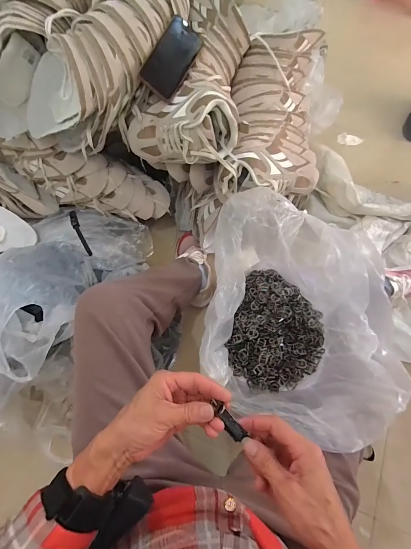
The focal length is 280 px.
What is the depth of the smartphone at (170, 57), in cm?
58.1
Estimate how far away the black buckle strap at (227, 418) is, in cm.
29.9
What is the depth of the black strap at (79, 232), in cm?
74.3
